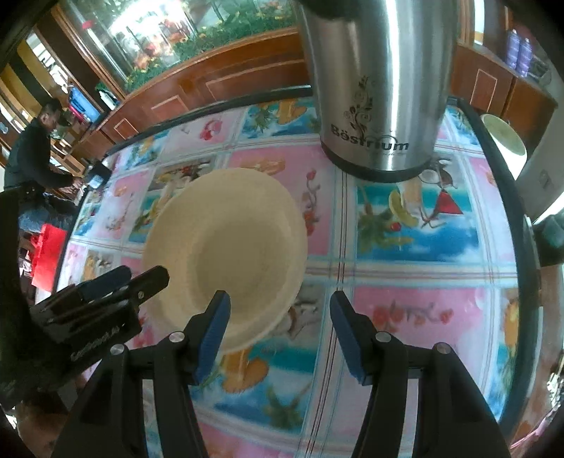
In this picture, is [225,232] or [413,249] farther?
[225,232]

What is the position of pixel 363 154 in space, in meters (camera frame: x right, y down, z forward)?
(0.068, -0.068, 0.158)

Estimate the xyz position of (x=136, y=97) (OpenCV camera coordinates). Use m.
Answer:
(-0.809, -0.797, 0.834)

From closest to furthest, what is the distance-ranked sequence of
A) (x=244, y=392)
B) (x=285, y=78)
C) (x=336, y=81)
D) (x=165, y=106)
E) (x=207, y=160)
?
1. (x=336, y=81)
2. (x=244, y=392)
3. (x=207, y=160)
4. (x=285, y=78)
5. (x=165, y=106)

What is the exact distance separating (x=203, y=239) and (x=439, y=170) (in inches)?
9.82

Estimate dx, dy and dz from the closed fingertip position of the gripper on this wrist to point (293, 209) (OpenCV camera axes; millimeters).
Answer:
(8, -55, 8)

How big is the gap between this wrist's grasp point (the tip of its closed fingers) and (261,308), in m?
0.044

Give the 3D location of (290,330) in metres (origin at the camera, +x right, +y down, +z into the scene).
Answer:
(0.008, 0.070, 0.155)

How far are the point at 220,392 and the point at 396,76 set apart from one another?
26.6cm

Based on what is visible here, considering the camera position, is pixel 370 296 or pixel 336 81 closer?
pixel 336 81

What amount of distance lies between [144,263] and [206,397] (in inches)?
5.15

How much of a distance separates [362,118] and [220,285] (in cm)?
17.7

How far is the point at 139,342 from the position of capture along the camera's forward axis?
183 mm

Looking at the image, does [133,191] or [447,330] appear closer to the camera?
[447,330]

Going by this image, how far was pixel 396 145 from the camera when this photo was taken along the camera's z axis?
13.8 centimetres

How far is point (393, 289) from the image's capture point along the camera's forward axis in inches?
5.70

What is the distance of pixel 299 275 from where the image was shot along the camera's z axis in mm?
122

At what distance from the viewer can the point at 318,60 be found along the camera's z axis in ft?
0.352

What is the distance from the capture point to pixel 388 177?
17.2 cm

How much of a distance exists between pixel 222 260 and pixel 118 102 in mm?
1426

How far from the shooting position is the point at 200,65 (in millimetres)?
706

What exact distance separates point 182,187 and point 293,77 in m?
0.843

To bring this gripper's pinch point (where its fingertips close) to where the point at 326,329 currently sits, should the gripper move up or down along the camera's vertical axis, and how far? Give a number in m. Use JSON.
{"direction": "down", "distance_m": 0.031}

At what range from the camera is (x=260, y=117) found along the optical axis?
10.39 inches

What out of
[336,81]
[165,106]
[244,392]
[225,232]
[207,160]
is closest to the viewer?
[336,81]

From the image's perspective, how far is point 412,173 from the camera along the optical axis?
168 millimetres

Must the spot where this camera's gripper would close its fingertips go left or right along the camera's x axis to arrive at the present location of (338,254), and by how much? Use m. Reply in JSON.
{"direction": "right", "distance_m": 0.045}
